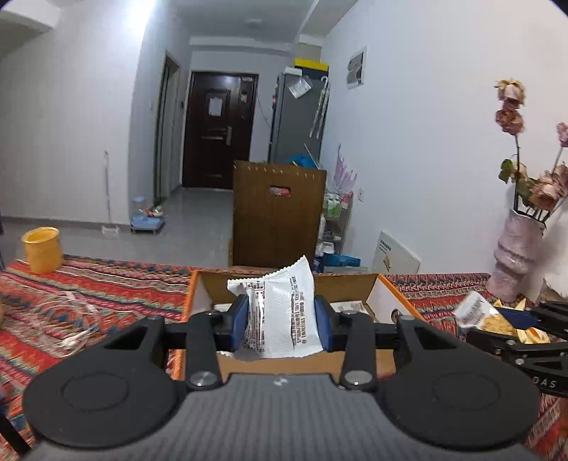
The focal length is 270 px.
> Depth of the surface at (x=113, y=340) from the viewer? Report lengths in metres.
0.071 m
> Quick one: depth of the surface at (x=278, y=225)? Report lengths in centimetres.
113.0 cm
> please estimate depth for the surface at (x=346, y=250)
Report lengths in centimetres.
204.3 cm
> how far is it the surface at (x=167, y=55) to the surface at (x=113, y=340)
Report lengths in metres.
3.671 m
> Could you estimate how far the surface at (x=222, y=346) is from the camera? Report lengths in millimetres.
93 mm
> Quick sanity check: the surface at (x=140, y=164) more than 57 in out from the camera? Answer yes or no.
yes
